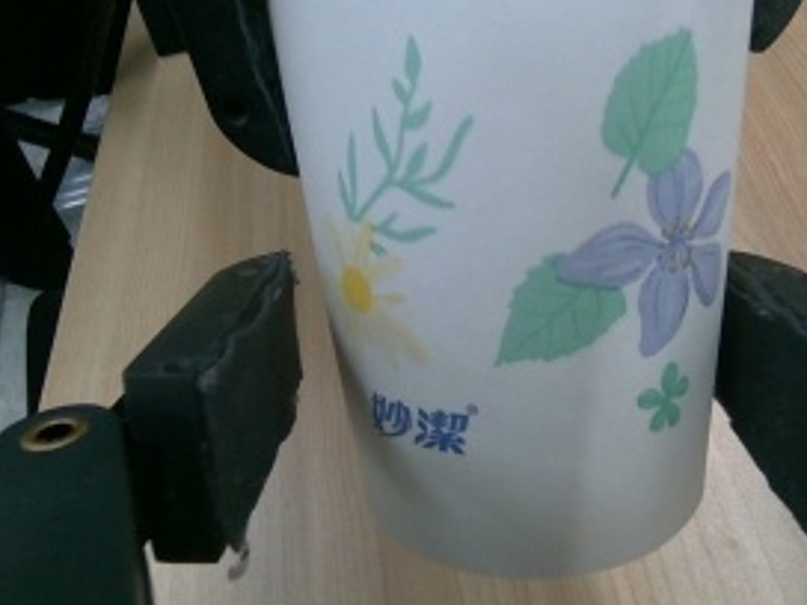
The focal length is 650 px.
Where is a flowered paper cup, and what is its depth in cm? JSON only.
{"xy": [514, 37], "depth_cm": 5.9}
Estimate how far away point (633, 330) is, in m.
0.075
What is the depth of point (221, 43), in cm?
8.0
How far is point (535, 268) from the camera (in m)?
0.071
